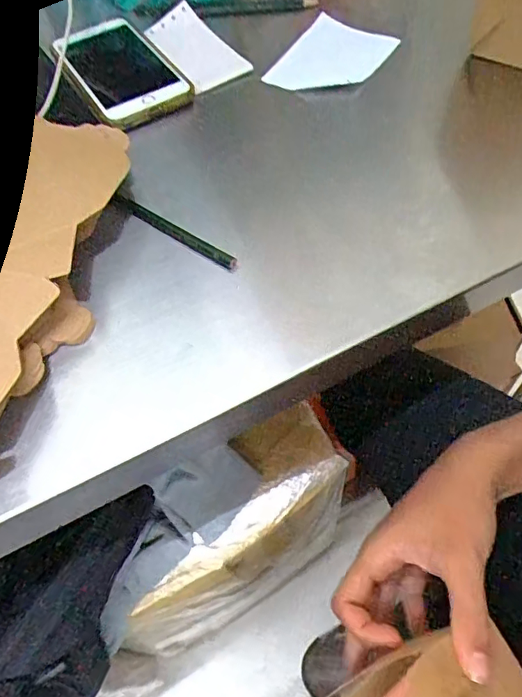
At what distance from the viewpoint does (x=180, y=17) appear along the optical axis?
50.1cm

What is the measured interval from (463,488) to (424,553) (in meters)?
0.049

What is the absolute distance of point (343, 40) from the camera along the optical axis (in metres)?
0.485

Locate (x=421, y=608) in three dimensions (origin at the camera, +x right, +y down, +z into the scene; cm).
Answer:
(11.8, 19.1, 38.5)

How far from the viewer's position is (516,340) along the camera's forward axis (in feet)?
2.675

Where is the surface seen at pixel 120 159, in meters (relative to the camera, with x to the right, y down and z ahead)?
(-0.095, -0.127, 0.352)

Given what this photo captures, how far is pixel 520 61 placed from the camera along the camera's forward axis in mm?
434

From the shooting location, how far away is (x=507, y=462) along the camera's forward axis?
1.157 feet

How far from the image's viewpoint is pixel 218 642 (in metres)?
0.947

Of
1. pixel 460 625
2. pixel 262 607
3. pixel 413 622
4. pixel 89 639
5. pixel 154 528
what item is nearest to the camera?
pixel 460 625

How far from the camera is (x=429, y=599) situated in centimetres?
38.7

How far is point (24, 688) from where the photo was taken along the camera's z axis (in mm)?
386

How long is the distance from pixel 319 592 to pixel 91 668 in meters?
0.619

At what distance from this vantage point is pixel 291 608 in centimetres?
96.8

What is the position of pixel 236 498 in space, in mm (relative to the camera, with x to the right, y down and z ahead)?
(-26, 155, 542)

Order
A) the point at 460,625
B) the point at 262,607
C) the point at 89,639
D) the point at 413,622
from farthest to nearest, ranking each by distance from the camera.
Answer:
the point at 262,607 > the point at 89,639 > the point at 413,622 > the point at 460,625

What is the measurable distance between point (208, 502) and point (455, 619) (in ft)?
0.943

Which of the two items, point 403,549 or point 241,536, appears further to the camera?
point 241,536

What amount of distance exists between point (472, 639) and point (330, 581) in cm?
73.5

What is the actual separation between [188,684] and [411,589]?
701 millimetres

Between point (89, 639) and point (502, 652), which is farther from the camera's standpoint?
point (89, 639)

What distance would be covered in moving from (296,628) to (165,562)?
551 mm

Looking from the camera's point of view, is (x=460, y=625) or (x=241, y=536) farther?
(x=241, y=536)
